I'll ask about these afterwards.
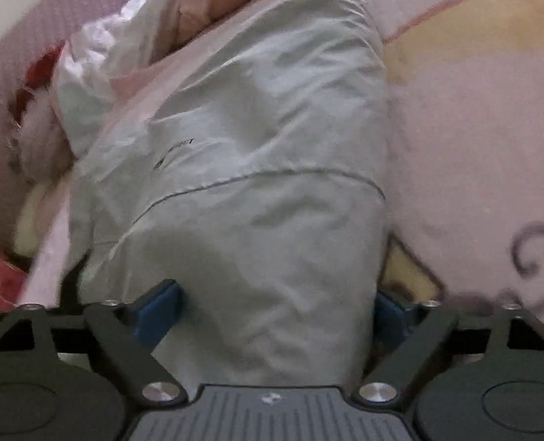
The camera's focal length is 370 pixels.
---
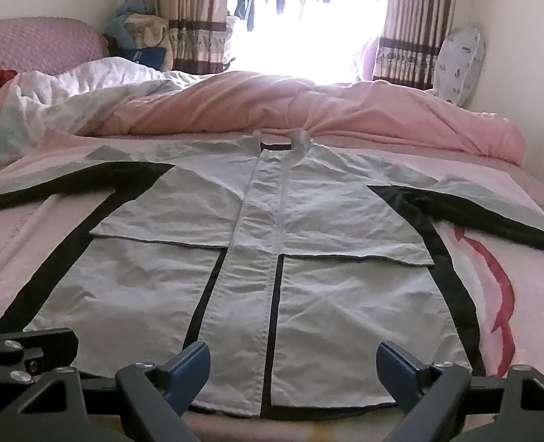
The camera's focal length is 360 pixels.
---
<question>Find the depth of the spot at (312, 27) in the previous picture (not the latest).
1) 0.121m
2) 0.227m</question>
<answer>2) 0.227m</answer>
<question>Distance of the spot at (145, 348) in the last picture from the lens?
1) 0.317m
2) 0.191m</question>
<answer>1) 0.317m</answer>
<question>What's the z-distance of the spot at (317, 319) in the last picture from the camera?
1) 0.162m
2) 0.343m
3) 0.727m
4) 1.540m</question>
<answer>2) 0.343m</answer>
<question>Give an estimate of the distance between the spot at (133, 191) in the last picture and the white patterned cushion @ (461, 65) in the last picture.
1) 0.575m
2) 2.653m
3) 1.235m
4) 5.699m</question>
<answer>2) 2.653m</answer>
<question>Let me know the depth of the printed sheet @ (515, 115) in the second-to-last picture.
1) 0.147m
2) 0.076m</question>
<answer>1) 0.147m</answer>
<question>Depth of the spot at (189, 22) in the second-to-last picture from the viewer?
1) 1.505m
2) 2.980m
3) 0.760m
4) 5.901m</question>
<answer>3) 0.760m</answer>
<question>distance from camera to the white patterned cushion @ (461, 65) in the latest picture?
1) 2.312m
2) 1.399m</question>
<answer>1) 2.312m</answer>
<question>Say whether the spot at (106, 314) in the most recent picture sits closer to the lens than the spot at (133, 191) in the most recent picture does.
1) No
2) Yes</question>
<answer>2) Yes</answer>
